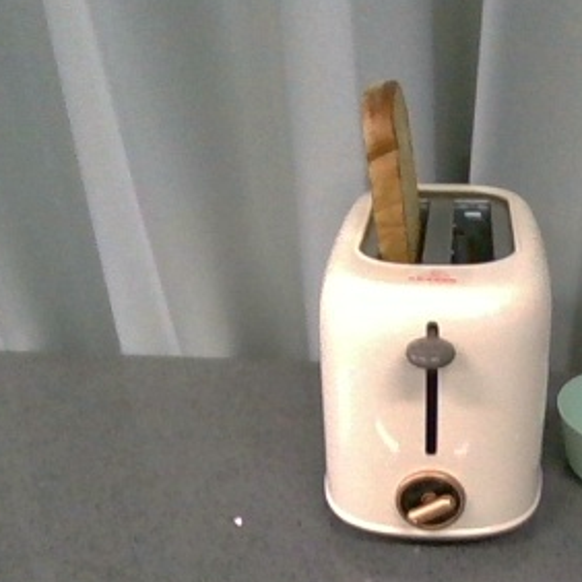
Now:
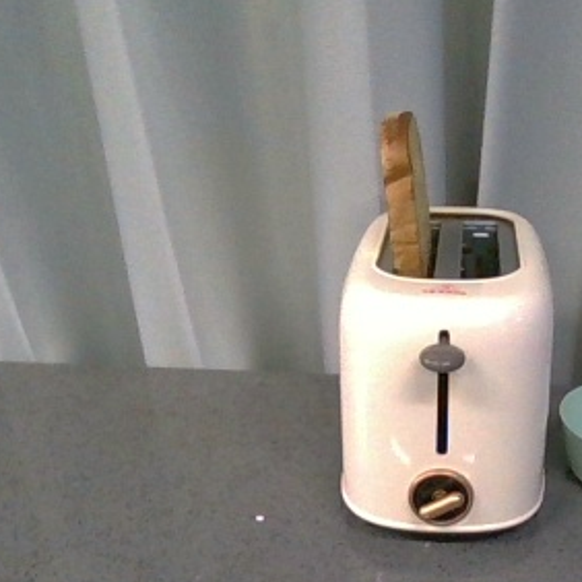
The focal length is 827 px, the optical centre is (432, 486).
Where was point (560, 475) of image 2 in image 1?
[557, 471]
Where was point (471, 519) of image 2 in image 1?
[463, 522]
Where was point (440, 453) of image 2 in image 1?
[429, 453]
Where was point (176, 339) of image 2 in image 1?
[152, 324]
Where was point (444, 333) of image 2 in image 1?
[433, 325]
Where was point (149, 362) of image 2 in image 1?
[124, 349]
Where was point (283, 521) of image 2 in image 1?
[263, 523]
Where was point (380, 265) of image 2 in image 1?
[364, 249]
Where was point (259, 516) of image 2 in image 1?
[237, 519]
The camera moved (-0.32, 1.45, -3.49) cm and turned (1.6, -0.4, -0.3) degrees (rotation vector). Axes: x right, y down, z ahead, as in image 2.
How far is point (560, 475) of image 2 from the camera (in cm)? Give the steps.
In image 1: (557, 471)
Lens distortion: small
With the camera's turn undone = (557, 471) rotated by (-1.6, 0.4, 0.3) degrees = (563, 495)
Disparity in y = 495 - 475 = 20 px
Pixels from centre = 495 - 486 = 9 px
Depth = (focal length · move down - pixels from centre · move ahead) / disparity = (827 · 1.45 - 9 · (-3.49)) / 20 = (1199.15 - (-31.41)) / 20 = 1230.56 / 20 = 61.5 cm
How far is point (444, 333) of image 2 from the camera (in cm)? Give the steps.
In image 1: (433, 325)
Lens distortion: small
With the camera's turn undone = (433, 325) rotated by (-1.6, 0.4, 0.3) degrees = (440, 349)
Disparity in y = 349 - 333 = 16 px
Pixels from centre = 349 - 486 = -137 px
Depth = (focal length · move down - pixels from centre · move ahead) / disparity = (827 · 1.45 - (-137) · (-3.49)) / 16 = (1199.15 - 478.13) / 16 = 721.02 / 16 = 45.1 cm
